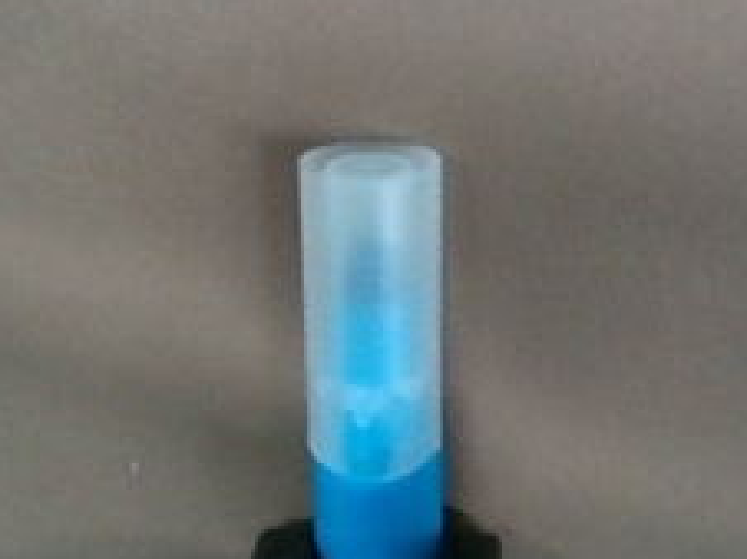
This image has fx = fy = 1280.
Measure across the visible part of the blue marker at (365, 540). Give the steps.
Physical span ≈ 1.4 cm
Opposite edges: (317, 542), (436, 539)
Span in pixels = √((436 − 317)² + (542 − 539)²) = 119 px
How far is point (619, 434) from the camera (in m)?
0.154
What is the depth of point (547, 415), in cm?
15.4
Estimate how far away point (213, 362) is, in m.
0.153
